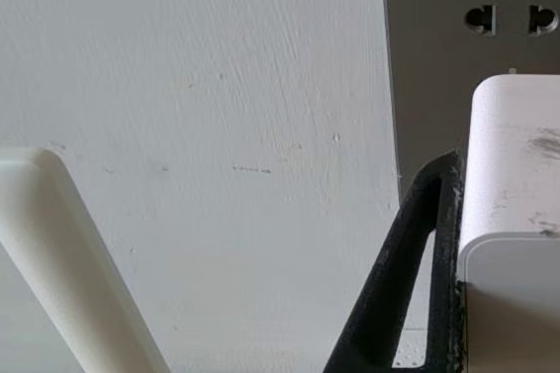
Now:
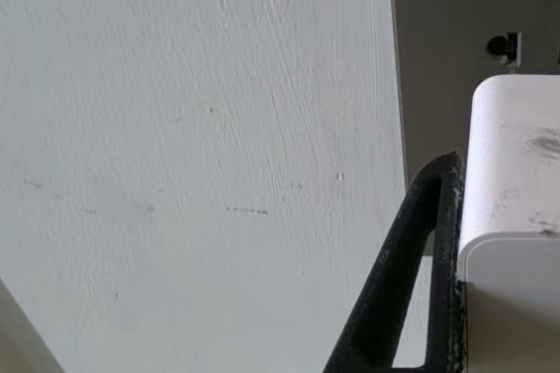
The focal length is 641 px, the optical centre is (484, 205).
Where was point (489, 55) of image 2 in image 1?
[467, 26]
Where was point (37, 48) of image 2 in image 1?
[66, 20]
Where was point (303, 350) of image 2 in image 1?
[302, 302]
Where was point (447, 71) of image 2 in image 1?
[432, 42]
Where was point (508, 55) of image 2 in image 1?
[483, 26]
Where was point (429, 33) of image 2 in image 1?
[415, 5]
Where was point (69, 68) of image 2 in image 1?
[95, 38]
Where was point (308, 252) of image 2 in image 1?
[307, 209]
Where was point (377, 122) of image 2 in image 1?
[369, 87]
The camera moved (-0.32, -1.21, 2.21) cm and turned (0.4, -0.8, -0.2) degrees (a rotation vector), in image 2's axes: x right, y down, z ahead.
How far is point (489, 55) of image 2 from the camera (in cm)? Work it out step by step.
In image 1: (467, 26)
Lens distortion: small
Without the rotation = (467, 26) rotated by (-0.4, 0.8, 0.2) degrees = (477, 31)
Shift in y = 31 - 55 = -24 px
Pixels from centre = 31 - 205 = -174 px
Depth = (focal length · move down - pixels from centre · move ahead) / shift = (641 · (-1.21) - (-174) · 2.21) / (-24) = (-775.61 - (-384.54)) / (-24) = -391.07 / (-24) = 16.3 cm
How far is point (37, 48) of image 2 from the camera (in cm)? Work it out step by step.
In image 1: (66, 20)
Lens distortion: small
Without the rotation = (66, 20) rotated by (-0.4, 0.8, 0.2) degrees = (80, 25)
Shift in x = 80 - 37 = 43 px
Pixels from centre = 80 - 484 = -404 px
Depth = (focal length · move right - pixels from centre · move ahead) / shift = (641 · (-0.32) - (-404) · 2.21) / 43 = (-205.12 - (-892.84)) / 43 = 687.72 / 43 = 16.0 cm
